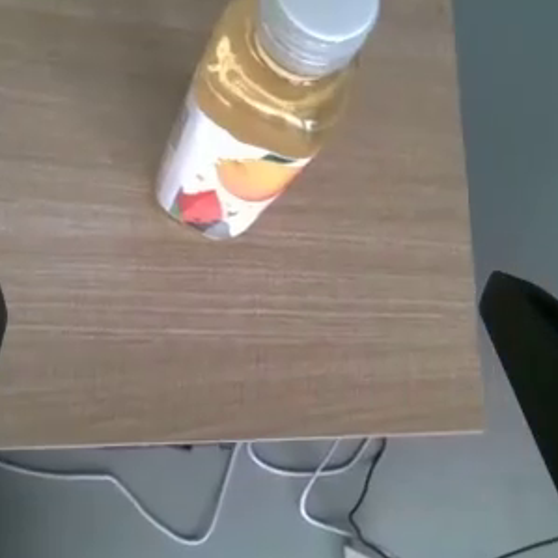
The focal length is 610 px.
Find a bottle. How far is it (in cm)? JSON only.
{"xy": [275, 71], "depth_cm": 22.4}
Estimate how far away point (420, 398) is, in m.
0.40
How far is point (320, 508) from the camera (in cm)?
121.8
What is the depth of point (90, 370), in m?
0.35
